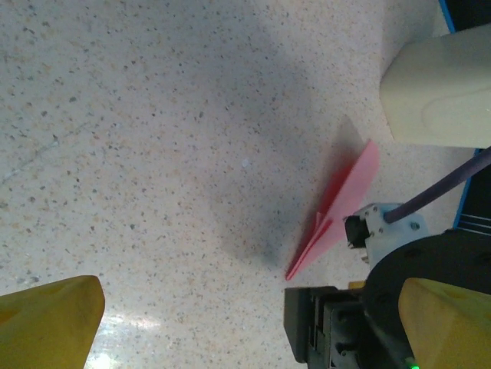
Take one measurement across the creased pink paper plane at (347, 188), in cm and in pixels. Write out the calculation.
Actual span ≈ 19.1 cm
Endpoints: (310, 263), (371, 141)
Span in pixels = sqrt((371 - 310)^2 + (263 - 141)^2) = 136 px
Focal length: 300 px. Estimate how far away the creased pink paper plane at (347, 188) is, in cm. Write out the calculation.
Depth = focal length * actual span / span in pixels = 300 * 19.1 / 136 = 42.1 cm
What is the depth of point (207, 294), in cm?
28.0
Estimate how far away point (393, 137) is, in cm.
46.3
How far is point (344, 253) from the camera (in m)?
0.419
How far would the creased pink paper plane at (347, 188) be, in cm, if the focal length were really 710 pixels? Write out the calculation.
Depth = focal length * actual span / span in pixels = 710 * 19.1 / 136 = 99.7 cm
